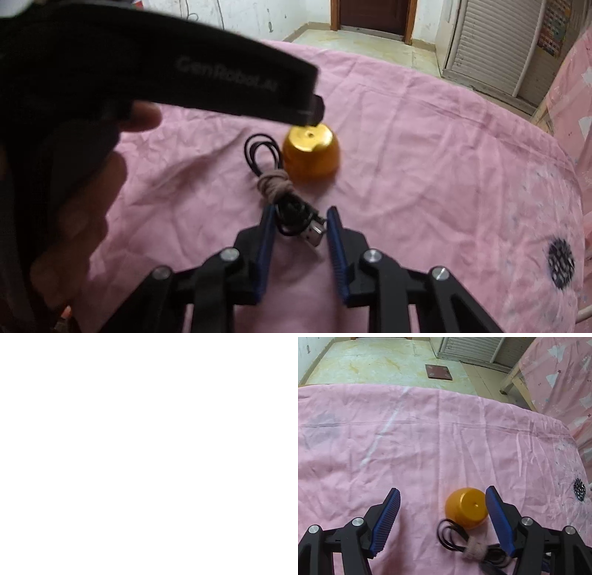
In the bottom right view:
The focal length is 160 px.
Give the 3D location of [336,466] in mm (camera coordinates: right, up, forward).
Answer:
(-105, -11, 129)

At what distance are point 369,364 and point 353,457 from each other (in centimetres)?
168.9

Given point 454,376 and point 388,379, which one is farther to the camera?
point 454,376

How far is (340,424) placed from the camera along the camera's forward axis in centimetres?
14.9

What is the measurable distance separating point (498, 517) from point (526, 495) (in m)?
0.12

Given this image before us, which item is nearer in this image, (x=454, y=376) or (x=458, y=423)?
(x=458, y=423)

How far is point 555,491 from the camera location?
0.645ft

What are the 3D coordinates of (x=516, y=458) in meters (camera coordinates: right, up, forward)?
(0.097, -0.004, 0.200)

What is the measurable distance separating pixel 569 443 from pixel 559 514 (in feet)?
0.59

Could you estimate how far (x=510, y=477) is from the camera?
0.603 ft

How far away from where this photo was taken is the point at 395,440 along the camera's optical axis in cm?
16.2

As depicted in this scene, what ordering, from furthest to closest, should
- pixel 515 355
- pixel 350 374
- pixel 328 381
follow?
pixel 515 355
pixel 350 374
pixel 328 381

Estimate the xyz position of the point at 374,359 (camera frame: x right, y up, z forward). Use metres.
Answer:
(-0.767, 1.058, 1.397)

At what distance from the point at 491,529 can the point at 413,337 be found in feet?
8.28

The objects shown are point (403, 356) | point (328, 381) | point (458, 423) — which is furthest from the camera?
point (403, 356)

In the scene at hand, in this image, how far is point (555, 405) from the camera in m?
1.09

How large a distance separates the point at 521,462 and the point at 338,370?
5.876ft

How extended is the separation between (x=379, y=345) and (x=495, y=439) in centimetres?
213.6

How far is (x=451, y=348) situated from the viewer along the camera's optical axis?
1.60 m

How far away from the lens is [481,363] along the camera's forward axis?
1853 mm

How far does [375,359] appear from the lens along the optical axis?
4.586 ft

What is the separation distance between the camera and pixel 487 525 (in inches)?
5.80
